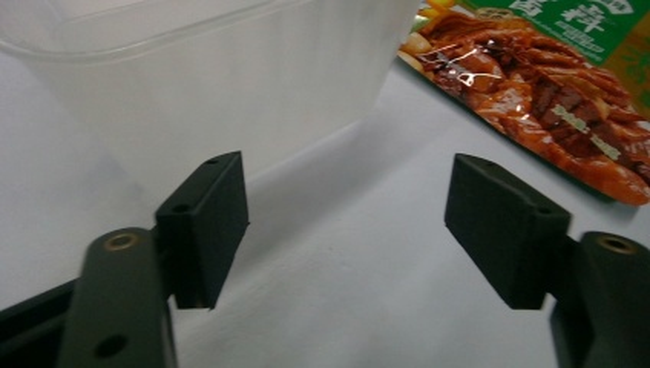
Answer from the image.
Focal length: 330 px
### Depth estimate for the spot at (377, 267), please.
roughly 14.9 centimetres

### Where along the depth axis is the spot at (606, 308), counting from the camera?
roughly 5.4 centimetres

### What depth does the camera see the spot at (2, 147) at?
roughly 16.2 centimetres

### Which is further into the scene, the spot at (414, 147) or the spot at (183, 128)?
the spot at (414, 147)

